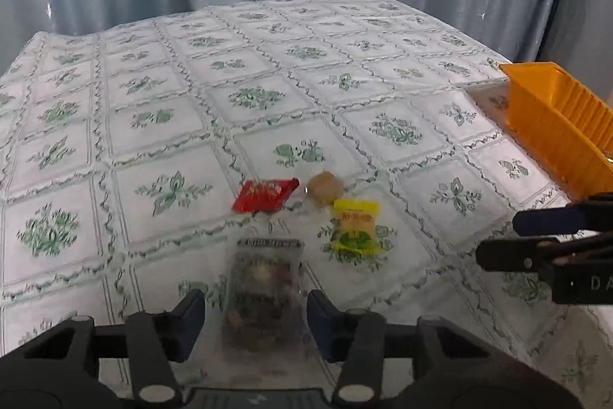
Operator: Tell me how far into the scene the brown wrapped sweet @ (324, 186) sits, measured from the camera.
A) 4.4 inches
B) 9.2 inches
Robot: B
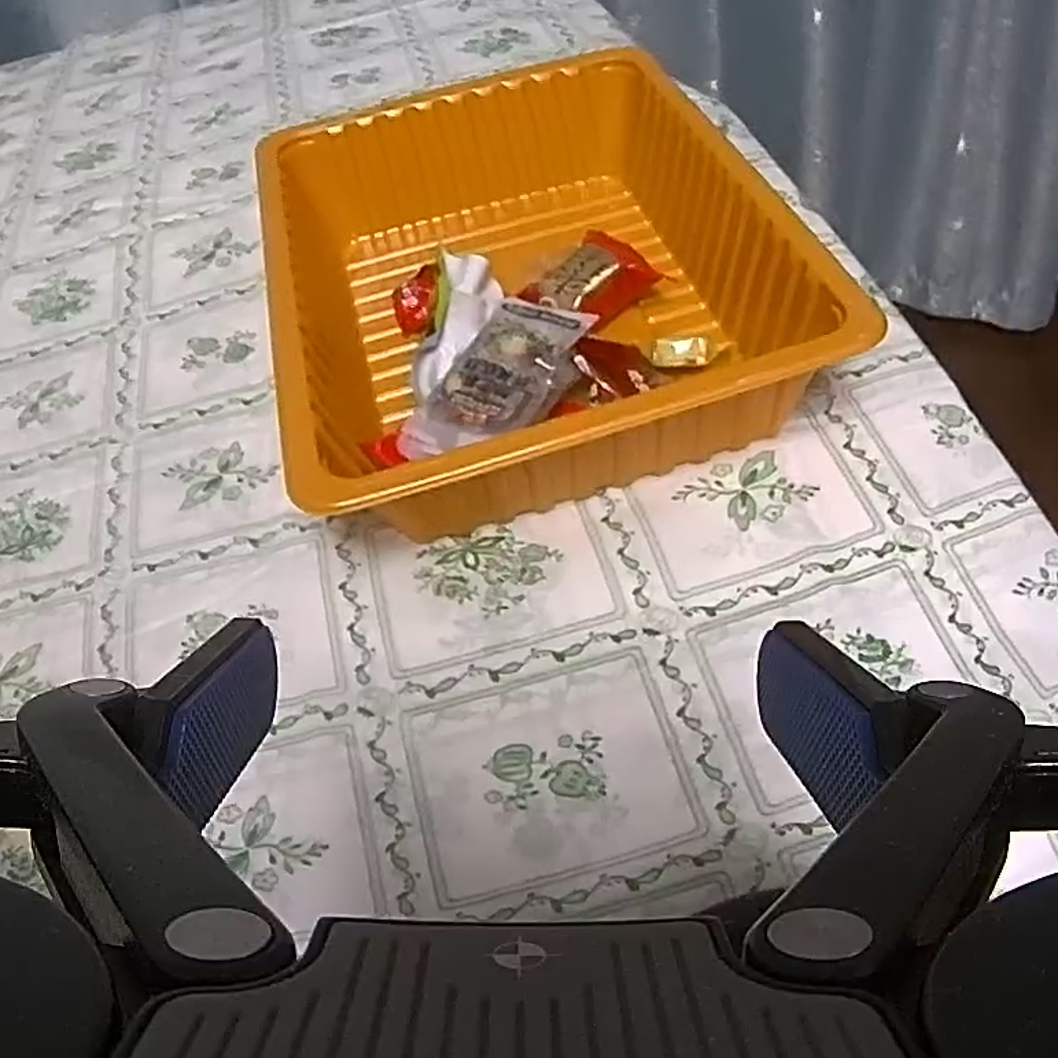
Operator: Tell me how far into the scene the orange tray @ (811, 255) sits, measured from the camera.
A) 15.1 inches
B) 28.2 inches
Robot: A
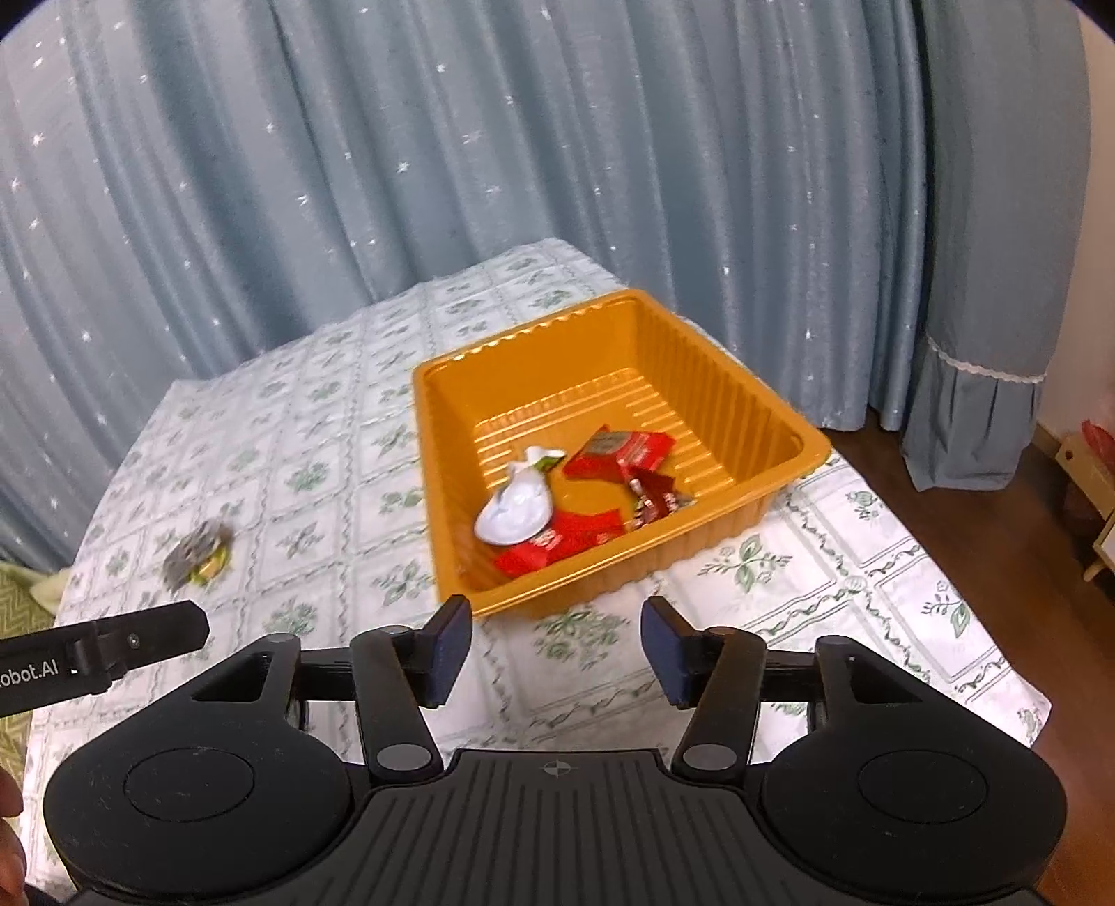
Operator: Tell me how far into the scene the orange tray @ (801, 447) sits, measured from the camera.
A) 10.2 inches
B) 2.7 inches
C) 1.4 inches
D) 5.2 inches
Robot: A
